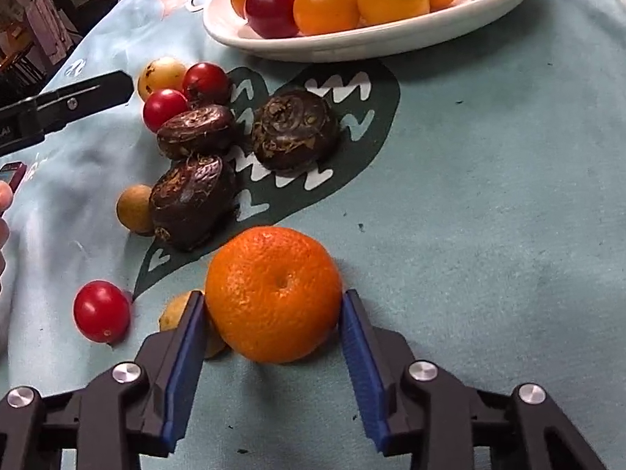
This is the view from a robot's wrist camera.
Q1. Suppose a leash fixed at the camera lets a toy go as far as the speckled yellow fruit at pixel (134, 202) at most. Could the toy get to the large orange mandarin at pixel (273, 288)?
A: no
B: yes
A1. B: yes

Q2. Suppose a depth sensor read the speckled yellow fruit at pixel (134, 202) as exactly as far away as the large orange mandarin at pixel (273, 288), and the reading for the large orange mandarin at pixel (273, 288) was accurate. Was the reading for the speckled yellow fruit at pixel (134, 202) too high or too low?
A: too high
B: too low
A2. B: too low

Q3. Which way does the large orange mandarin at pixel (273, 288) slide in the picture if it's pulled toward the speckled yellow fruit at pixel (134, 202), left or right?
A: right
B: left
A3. B: left

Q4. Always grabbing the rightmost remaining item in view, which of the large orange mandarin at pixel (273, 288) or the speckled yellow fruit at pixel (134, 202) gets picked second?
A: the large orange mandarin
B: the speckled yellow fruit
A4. B: the speckled yellow fruit

